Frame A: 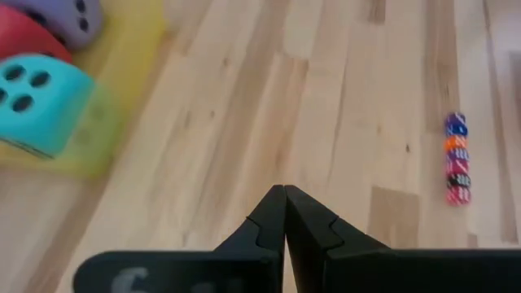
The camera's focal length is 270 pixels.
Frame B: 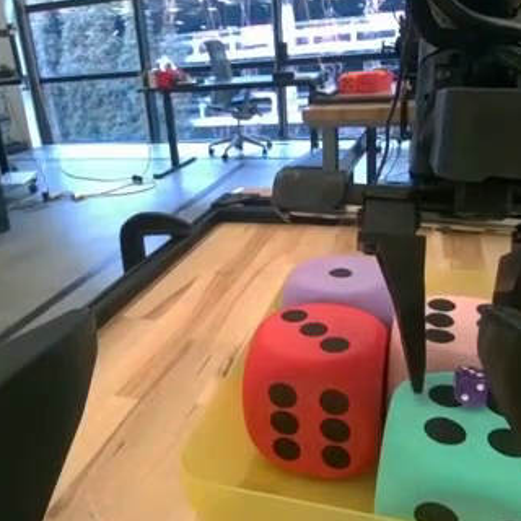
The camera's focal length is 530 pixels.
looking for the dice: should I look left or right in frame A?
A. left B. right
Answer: A. left
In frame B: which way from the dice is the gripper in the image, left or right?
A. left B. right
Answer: A. left
